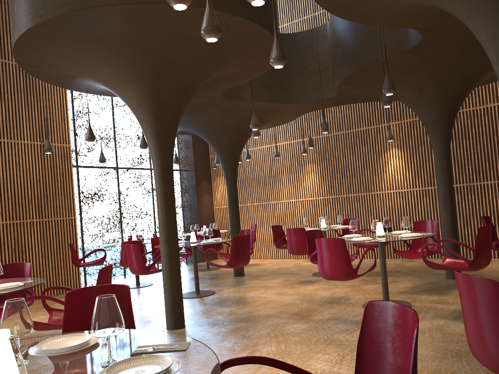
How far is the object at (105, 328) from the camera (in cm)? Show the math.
Opposite edges: (107, 294), (107, 366)
Real span ≈ 31.6 cm
Span in the image = 366 − 294 = 72 px
Focal length ≈ 430 px
Depth = focal length × real span / span in the image = 430 × 31.6 / 72 = 188.7 cm
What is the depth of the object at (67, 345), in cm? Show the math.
Opposite edges: (28, 352), (98, 339)
Real span ≈ 36.0 cm
Span in the image = √((98 − 28)² + (352 − 339)²) = 71 px
Depth = focal length × real span / span in the image = 430 × 36.0 / 71 = 218.0 cm
